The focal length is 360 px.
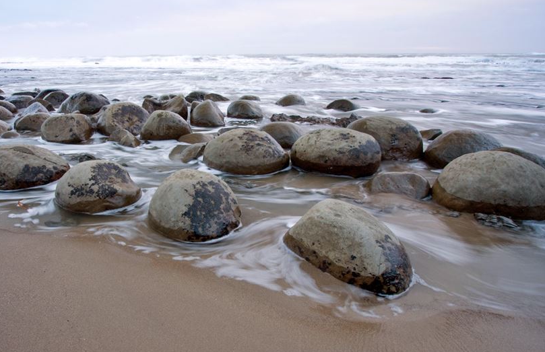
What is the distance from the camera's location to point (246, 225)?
2427 millimetres

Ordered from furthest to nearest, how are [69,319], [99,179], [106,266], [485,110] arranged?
[485,110]
[99,179]
[106,266]
[69,319]

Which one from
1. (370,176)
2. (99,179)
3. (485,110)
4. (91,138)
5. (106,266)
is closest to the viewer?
(106,266)

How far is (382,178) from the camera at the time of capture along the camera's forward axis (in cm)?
308

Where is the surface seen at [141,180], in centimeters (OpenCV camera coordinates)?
(-122, 4, 332)

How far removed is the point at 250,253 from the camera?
208 centimetres

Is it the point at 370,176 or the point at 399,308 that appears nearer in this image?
the point at 399,308

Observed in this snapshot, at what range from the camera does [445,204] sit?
2764 millimetres

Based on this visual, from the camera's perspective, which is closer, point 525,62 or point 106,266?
point 106,266

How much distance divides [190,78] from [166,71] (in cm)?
657

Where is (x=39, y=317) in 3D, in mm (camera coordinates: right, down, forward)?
(-951, 577, 1455)

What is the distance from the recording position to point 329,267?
1.82 meters

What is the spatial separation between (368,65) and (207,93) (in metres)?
20.6

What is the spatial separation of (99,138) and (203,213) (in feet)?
11.1

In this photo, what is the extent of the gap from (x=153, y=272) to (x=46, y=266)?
0.55 meters

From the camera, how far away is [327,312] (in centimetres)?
160

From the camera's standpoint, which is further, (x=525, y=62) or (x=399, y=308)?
(x=525, y=62)

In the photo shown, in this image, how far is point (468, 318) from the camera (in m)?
1.61

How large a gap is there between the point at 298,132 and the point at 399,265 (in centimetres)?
294

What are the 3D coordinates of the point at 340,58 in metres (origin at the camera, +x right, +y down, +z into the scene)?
(6.93, -12.02, 36.75)

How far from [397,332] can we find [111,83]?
1502cm

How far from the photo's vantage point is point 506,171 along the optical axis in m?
2.63

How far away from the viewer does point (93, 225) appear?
7.60 feet
